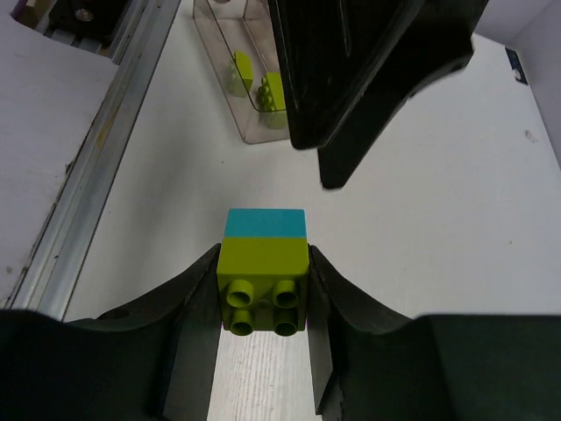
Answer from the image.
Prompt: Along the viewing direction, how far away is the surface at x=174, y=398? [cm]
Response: 7.7

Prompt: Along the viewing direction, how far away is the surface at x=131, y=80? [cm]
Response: 41.1

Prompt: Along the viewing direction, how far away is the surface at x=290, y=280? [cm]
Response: 11.5

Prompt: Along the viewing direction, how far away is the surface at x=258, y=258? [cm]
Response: 11.8

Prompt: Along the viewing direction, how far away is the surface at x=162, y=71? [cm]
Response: 43.1

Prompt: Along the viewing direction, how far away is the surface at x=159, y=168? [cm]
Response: 37.1

